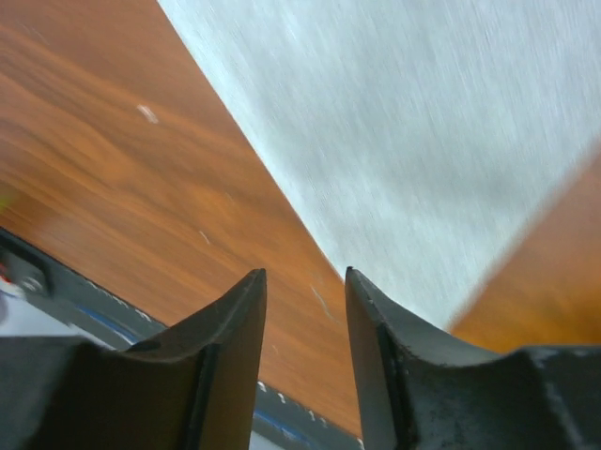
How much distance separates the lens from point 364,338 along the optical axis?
0.314 ft

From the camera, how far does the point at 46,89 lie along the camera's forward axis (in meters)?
0.23

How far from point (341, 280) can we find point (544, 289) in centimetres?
11.1

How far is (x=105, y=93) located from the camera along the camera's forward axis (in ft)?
0.70

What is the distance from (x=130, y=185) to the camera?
255mm

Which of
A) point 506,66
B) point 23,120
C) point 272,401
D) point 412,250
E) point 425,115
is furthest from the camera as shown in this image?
point 272,401

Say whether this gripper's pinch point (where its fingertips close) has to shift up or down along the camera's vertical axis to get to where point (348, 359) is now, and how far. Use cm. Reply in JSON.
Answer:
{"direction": "down", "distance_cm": 8.2}

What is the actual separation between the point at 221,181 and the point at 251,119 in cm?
5.1

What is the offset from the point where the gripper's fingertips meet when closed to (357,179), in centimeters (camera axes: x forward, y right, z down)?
(3.5, 2.6, -4.4)

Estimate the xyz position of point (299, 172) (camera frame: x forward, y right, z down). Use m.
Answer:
(0.195, -0.005, -0.031)

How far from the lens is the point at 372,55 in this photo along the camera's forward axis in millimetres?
148

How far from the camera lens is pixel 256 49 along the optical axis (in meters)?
0.16

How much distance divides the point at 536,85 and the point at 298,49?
0.09 meters

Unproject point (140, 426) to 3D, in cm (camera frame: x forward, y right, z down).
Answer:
(4.6, -2.1, 2.5)

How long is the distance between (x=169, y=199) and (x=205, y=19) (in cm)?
12.2

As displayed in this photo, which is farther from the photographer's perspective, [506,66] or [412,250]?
[412,250]

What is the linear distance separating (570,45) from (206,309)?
0.476 ft

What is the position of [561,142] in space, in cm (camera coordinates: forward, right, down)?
(14.1, 9.8, -3.4)

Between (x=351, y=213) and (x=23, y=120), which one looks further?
(x=23, y=120)

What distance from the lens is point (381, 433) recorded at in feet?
0.25

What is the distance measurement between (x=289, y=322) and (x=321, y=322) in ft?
0.09

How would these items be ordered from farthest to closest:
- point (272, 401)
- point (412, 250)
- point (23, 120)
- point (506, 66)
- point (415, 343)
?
point (272, 401)
point (23, 120)
point (412, 250)
point (506, 66)
point (415, 343)

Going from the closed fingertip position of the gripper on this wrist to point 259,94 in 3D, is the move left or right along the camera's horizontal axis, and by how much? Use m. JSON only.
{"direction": "left", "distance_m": 0.022}

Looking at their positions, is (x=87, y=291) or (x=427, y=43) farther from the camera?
(x=87, y=291)

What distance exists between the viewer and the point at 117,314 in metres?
0.38

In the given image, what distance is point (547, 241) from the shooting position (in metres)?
0.17

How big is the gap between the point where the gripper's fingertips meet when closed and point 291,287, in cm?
11.1
